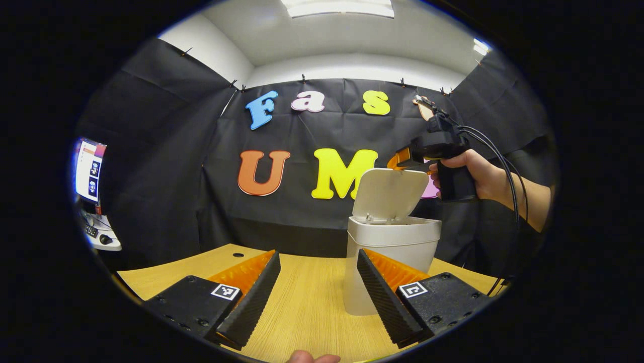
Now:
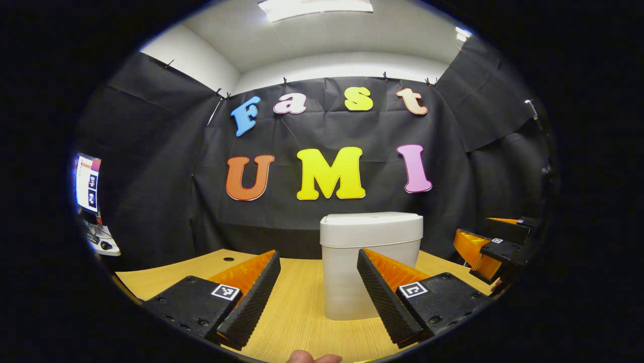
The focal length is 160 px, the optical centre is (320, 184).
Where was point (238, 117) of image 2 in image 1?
[254, 111]
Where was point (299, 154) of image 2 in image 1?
[315, 153]
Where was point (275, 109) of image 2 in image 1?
[293, 105]
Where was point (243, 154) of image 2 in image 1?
[257, 148]
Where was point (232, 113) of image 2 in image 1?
[247, 105]
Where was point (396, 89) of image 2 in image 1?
[412, 96]
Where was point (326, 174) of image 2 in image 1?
[342, 174]
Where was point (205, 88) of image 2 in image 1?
[220, 79]
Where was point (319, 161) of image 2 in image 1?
[336, 161]
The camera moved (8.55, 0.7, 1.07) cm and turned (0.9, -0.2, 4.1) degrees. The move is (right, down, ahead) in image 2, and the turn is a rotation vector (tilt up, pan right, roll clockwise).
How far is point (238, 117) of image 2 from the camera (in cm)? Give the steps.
Match in image 1: (254, 111)
Lens distortion: too large to triangulate
Depth by eye ≈ 98.4 cm
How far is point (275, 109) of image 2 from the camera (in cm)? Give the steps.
Match in image 1: (293, 105)
Lens distortion: too large to triangulate
Depth by eye ≈ 97.6 cm
